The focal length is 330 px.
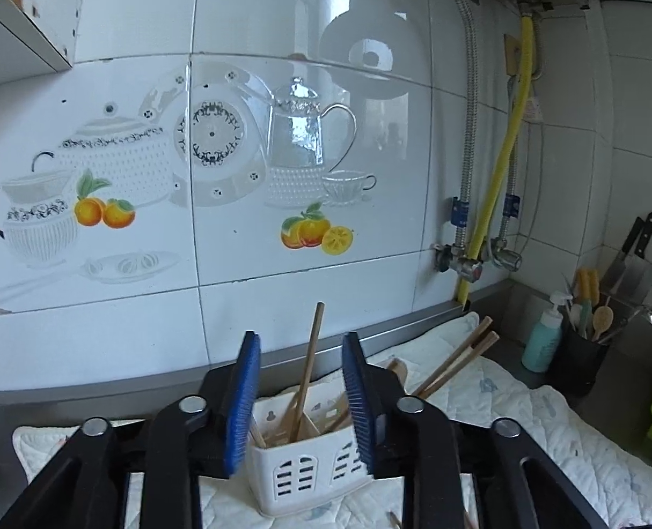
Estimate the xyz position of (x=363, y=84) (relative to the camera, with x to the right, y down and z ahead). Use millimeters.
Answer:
(49, -221, 364)

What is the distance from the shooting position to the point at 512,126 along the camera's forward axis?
1.376ft

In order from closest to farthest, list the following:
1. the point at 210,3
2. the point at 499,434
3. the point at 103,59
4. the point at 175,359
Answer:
the point at 499,434 → the point at 103,59 → the point at 210,3 → the point at 175,359

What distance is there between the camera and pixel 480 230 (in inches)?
21.02

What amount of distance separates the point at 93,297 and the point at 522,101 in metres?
0.63

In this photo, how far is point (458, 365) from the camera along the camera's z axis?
0.32 m

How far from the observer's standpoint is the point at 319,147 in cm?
36.4

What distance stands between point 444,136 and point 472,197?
0.429ft

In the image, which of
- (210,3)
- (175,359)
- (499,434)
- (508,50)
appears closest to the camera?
(499,434)

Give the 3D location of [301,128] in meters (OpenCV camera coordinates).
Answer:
(-0.026, -0.151, 0.346)

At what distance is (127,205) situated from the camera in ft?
0.92

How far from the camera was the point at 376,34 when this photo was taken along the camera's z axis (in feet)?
1.14

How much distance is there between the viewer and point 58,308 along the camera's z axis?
269 mm

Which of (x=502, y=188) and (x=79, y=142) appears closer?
(x=79, y=142)

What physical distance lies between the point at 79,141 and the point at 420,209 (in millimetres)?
446

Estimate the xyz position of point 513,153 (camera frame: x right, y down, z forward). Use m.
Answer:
(0.337, -0.194, 0.497)

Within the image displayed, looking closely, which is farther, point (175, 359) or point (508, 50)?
point (508, 50)

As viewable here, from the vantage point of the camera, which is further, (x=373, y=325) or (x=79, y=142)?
(x=373, y=325)

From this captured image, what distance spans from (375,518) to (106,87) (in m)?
0.53

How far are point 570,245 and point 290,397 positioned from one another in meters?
0.61

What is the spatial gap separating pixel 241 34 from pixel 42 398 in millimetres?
481

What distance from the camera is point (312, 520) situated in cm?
28.9

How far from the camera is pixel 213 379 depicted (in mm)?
91
